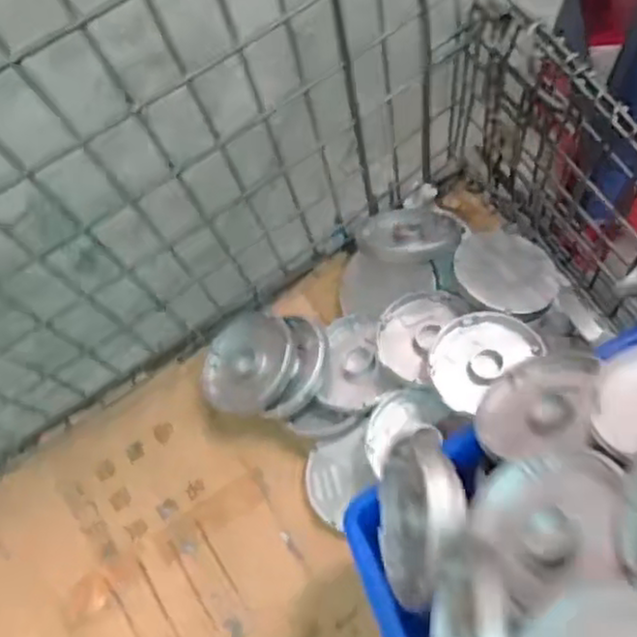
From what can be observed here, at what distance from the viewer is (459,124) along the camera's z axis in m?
0.92

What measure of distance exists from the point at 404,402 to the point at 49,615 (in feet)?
1.63

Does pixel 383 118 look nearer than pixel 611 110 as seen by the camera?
No

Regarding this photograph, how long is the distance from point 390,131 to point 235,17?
0.37 meters

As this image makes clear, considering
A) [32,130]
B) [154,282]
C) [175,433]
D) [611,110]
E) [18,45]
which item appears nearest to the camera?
[18,45]

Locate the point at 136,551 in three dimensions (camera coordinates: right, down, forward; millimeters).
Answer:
(-225, 295, 959)

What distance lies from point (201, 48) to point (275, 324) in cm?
41.5

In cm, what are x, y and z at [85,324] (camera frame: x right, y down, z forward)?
(-25.0, 0.5, 82.7)

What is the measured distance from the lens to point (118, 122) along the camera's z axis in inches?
23.82

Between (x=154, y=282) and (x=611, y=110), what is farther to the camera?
(x=154, y=282)

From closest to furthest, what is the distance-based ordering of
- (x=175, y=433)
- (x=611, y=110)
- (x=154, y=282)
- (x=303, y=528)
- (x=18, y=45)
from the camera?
1. (x=18, y=45)
2. (x=611, y=110)
3. (x=154, y=282)
4. (x=303, y=528)
5. (x=175, y=433)

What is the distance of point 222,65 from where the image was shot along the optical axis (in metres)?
0.61

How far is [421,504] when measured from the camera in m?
0.61

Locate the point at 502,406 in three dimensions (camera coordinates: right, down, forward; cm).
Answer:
(18.0, 8.5, 67.9)

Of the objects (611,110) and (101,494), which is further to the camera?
(101,494)

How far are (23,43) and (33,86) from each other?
1.46 inches

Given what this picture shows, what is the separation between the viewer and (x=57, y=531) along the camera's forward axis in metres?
0.95

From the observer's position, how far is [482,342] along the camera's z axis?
0.85m

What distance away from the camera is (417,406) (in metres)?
0.86

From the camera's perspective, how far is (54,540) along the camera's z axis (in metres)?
0.94

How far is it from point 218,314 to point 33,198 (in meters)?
0.38

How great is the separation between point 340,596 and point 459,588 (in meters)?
0.38

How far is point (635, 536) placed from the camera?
461mm
